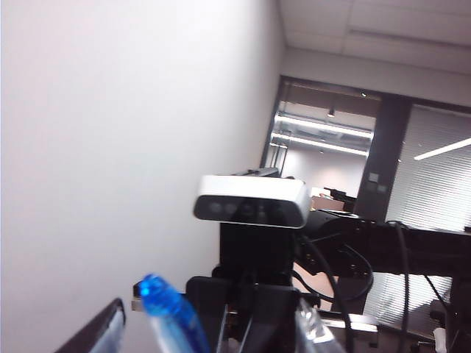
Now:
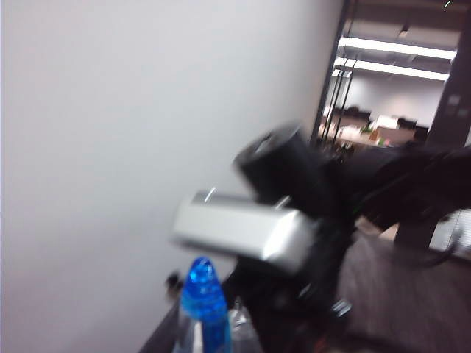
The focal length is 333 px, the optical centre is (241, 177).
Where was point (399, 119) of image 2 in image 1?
[332, 189]
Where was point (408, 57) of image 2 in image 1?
[336, 135]
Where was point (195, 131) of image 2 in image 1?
[132, 204]
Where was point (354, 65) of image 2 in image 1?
[289, 139]
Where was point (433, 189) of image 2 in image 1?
moved
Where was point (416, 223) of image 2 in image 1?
moved
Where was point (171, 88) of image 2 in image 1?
[109, 164]
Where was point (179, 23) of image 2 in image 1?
[121, 107]
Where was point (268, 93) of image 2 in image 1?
[208, 166]
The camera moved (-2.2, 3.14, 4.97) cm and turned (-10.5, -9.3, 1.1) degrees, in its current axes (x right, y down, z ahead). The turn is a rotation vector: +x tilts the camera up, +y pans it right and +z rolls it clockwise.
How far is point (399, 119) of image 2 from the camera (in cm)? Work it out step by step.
In image 1: (332, 189)
Lens distortion: small
Without the rotation = (332, 189) rotated by (10.5, 9.3, -1.1) degrees = (395, 124)
Disparity in y = 124 - 119 = 5 px, too small to triangulate
Depth ≈ 264.7 cm
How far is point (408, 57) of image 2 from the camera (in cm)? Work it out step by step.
In image 1: (336, 135)
Lens distortion: small
Without the rotation = (336, 135) rotated by (10.5, 9.3, -1.1) degrees = (402, 63)
Disparity in x = 402 - 408 = -6 px, too small to triangulate
Depth ≈ 251.5 cm
